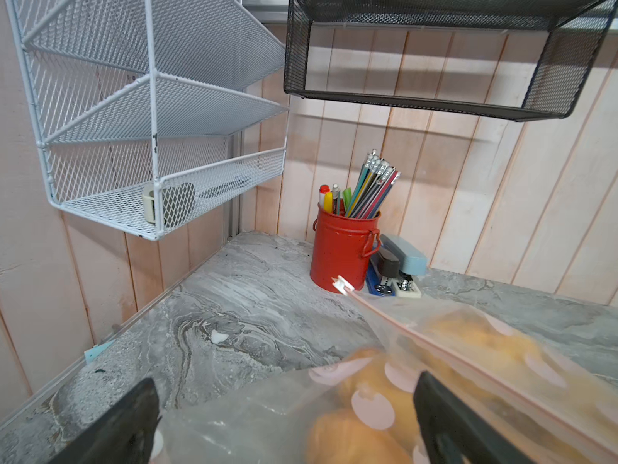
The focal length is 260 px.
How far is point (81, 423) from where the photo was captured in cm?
18.8

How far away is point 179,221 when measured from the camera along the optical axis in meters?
0.225

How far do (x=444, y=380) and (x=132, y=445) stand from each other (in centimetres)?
19.7

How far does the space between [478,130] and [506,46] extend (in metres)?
0.106

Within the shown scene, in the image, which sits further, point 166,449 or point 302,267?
point 302,267

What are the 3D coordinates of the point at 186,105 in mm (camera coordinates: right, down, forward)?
(-118, -113, 241)

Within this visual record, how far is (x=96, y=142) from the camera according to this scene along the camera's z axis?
26.0 cm

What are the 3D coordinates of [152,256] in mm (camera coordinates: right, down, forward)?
(-243, 35, 379)

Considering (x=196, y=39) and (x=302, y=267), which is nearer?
(x=196, y=39)

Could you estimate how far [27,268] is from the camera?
23.4cm

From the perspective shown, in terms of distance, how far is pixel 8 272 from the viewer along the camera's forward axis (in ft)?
0.727

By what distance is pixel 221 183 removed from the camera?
1.024 ft

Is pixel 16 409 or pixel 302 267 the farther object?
pixel 302 267

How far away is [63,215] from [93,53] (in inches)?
6.23

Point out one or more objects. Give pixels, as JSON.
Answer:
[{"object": "white slider", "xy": [341, 285]}, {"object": "pink zipper strip", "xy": [482, 371]}]

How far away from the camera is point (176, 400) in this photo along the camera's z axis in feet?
0.713

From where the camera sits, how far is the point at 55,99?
22.5cm

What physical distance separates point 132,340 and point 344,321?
0.824 feet
